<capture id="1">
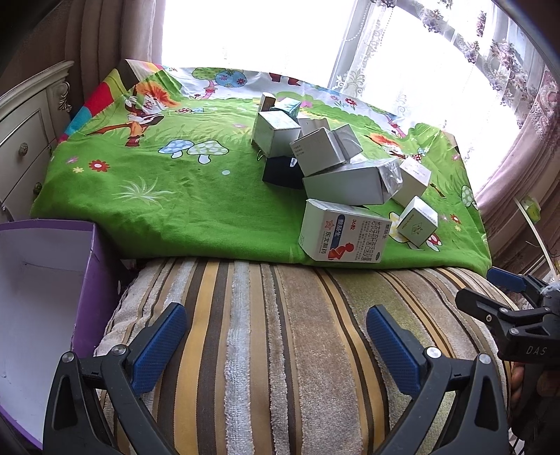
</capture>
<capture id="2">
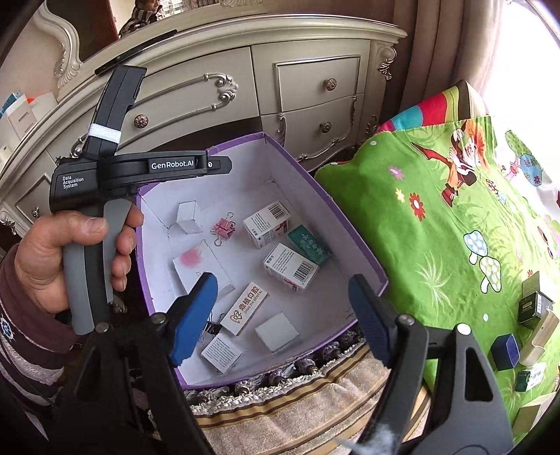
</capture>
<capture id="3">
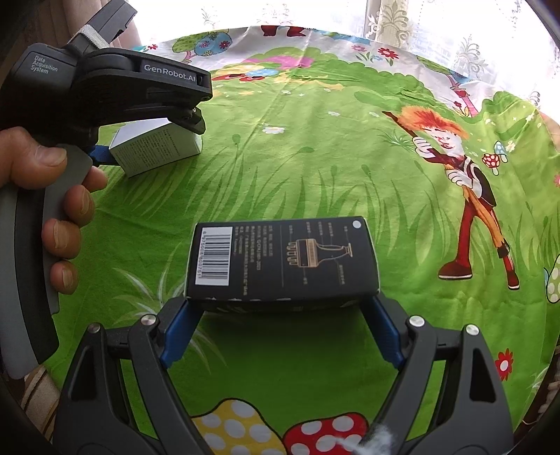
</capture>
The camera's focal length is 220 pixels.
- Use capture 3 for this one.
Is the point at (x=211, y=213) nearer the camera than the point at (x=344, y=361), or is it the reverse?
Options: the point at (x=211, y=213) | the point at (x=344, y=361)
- the point at (x=344, y=361)
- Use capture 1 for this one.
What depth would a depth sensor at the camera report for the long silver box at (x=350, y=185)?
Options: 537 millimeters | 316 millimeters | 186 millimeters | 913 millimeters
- 186 millimeters
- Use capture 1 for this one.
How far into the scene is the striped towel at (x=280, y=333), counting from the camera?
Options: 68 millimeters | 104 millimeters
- 104 millimeters
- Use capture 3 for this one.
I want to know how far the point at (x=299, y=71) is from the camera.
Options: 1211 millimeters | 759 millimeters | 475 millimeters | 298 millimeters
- 298 millimeters
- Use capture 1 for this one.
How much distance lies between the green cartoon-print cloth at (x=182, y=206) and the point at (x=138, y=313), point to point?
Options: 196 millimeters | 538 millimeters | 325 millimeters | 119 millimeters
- 119 millimeters
